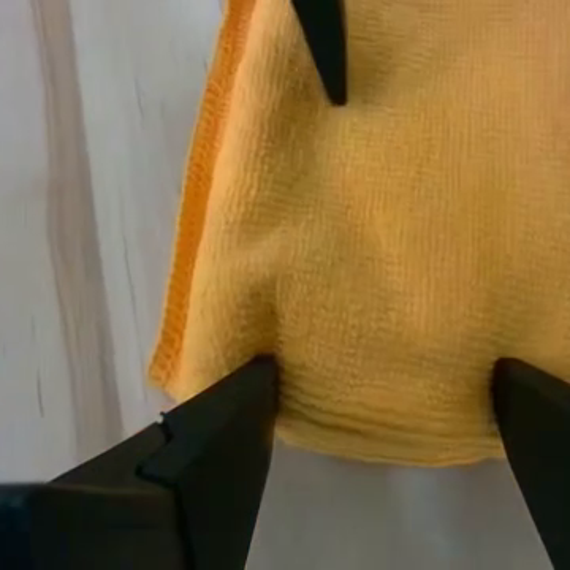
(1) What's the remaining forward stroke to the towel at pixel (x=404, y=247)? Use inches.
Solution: 0.3 inches
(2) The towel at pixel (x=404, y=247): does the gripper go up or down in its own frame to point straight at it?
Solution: up
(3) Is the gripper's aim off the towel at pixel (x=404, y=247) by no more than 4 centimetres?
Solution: yes
